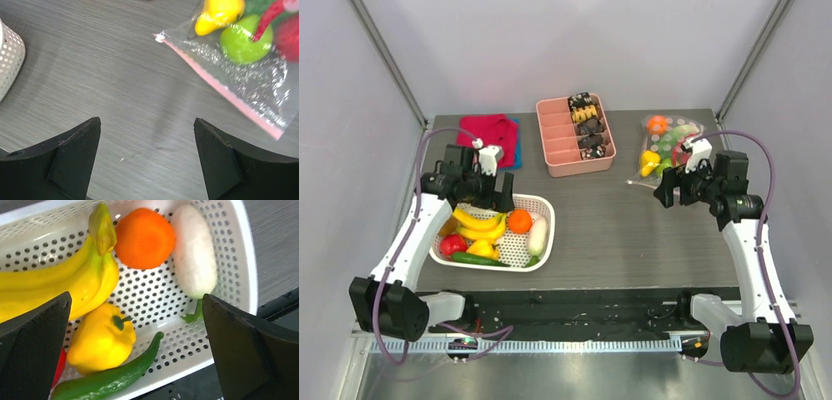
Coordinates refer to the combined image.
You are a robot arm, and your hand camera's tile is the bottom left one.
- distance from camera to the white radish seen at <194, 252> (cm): 27.0
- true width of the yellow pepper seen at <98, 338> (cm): 7.2
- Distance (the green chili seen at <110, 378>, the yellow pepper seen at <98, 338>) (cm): 5.3
